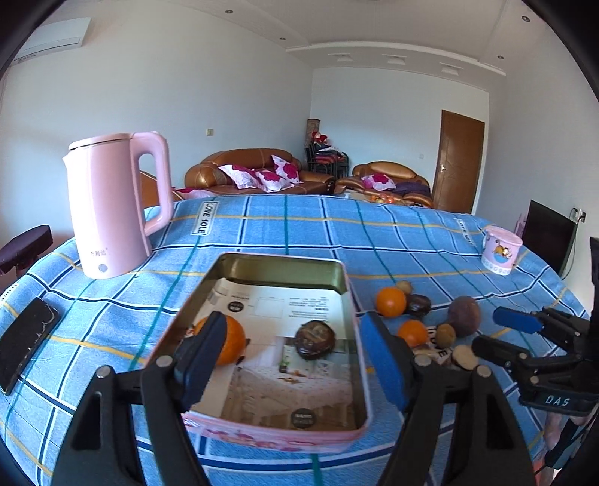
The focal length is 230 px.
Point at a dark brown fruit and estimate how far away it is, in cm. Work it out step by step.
Location: (315, 339)
Edge pixels: (297, 350), (332, 329)
Size in pixels = √((332 − 297)² + (350 − 329)²) = 41 px
Real size ≈ 3.5 cm
Distance = focal length × real size / size in pixels = 230 × 3.5 / 41 = 19.6 cm
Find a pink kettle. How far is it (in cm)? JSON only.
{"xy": [112, 202], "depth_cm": 24.8}
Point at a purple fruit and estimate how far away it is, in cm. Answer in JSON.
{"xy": [464, 316], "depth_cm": 19.4}
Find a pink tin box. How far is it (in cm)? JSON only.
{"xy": [277, 436], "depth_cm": 9.5}
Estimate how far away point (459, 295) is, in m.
0.279
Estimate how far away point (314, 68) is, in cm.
347.2
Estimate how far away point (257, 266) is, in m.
0.278
